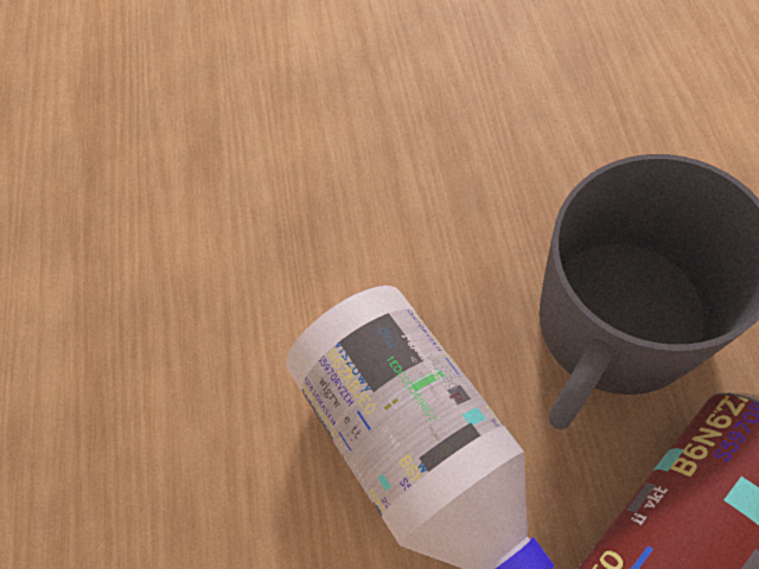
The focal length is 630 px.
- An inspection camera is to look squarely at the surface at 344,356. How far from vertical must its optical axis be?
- 12°
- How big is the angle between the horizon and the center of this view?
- 66°
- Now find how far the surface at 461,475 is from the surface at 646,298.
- 6 inches
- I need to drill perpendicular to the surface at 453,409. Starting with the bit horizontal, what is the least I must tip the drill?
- 58°
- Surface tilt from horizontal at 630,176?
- 90°
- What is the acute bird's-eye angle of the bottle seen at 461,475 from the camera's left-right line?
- 56°
